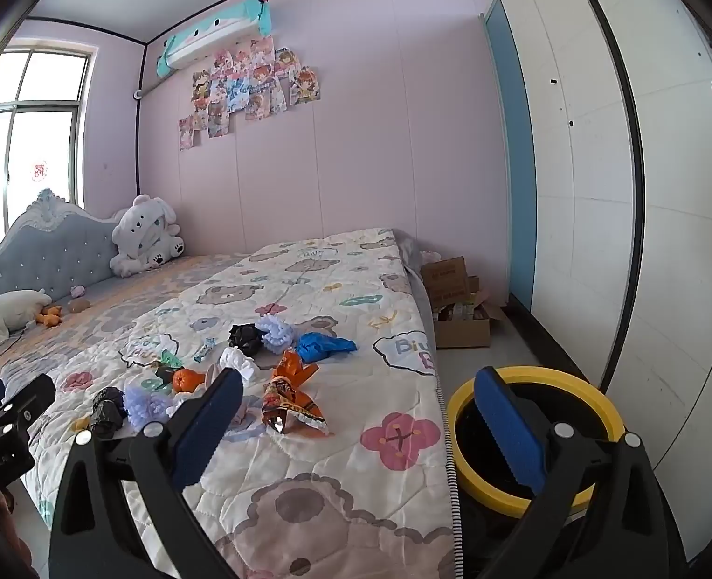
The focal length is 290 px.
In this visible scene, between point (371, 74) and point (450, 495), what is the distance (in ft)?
6.58

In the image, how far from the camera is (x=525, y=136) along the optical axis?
45.69 inches

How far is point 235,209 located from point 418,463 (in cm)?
205.7

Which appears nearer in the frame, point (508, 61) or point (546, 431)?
point (546, 431)

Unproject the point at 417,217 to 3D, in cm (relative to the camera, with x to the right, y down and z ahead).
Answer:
(38.0, -44.8, 172.2)

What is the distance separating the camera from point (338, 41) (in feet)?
4.57

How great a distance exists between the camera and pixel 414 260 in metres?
1.34

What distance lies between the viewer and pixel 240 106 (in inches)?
64.68

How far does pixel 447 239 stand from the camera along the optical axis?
172.9cm

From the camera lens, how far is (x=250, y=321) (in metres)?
0.66

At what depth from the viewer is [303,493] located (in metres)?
0.21

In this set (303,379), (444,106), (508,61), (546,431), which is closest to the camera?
(546,431)

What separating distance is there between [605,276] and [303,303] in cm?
97.6

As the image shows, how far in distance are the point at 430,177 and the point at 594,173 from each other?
1.06 meters

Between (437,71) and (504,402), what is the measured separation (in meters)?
1.98

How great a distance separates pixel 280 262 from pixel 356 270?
0.50m

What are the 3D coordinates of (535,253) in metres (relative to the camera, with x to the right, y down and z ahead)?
(0.936, -0.189, 1.281)

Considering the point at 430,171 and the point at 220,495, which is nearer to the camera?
the point at 220,495

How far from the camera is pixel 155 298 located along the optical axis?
1038 mm

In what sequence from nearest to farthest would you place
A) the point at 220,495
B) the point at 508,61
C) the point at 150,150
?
the point at 220,495 < the point at 508,61 < the point at 150,150

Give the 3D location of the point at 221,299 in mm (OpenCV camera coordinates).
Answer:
(-435, 32, 858)

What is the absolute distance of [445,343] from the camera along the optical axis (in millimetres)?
1524

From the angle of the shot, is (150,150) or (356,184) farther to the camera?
(150,150)
